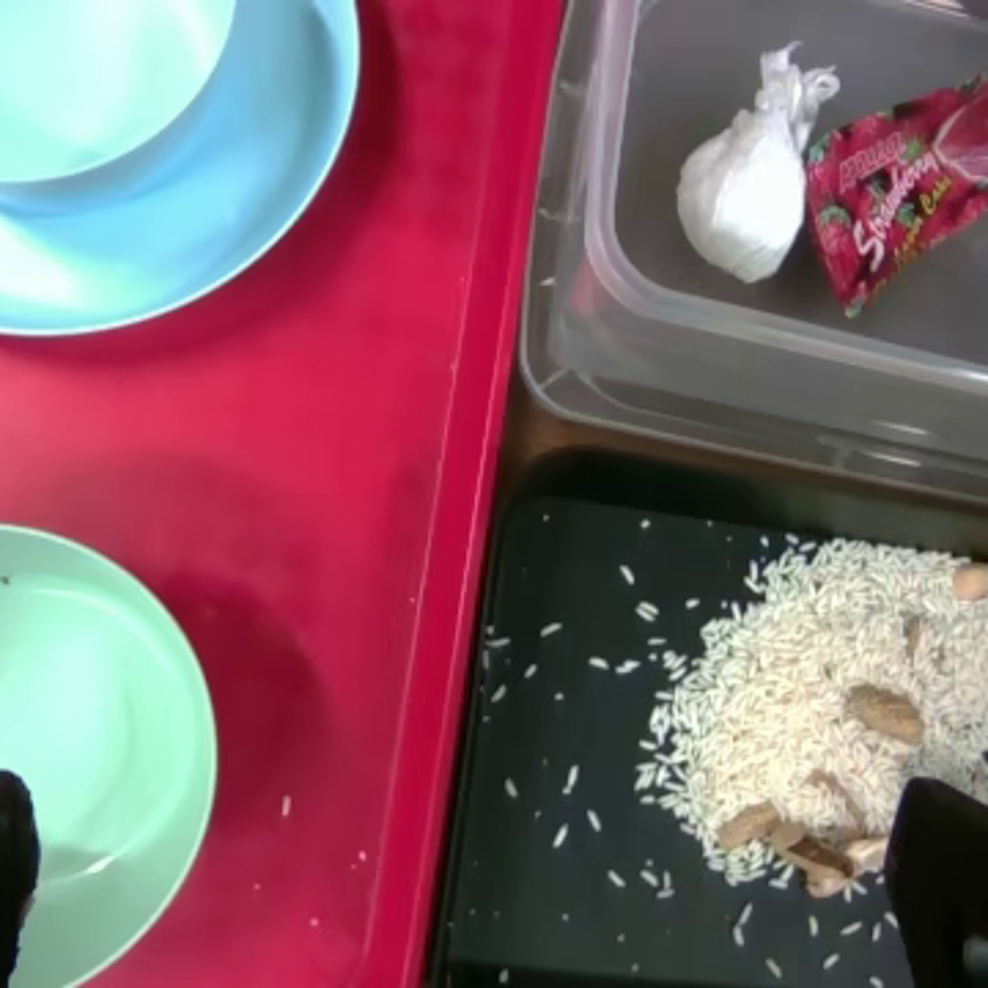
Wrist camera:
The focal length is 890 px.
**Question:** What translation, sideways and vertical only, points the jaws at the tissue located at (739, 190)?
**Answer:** right: 0.082 metres and up: 0.043 metres

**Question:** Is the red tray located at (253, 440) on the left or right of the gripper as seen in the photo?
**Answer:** left

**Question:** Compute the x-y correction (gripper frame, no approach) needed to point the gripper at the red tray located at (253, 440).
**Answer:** left: 0.066 metres and down: 0.031 metres

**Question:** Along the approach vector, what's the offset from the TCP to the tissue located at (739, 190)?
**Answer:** 0.209 metres

